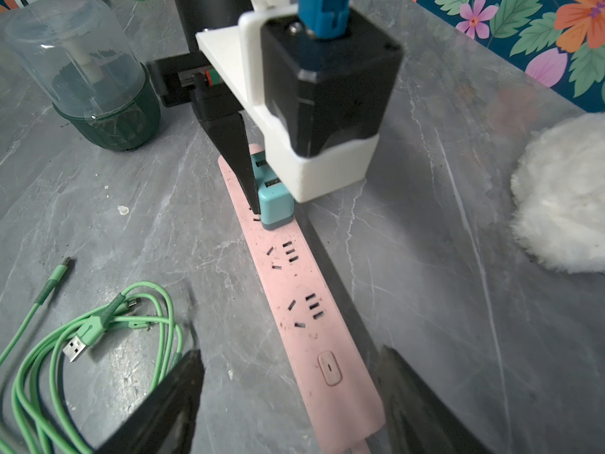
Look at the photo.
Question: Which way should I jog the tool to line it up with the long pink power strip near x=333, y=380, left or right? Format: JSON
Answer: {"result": "right"}

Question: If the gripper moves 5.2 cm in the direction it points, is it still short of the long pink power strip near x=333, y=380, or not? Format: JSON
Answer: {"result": false}

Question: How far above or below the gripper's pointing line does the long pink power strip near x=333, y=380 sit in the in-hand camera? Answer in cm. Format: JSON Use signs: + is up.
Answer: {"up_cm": -6.9}

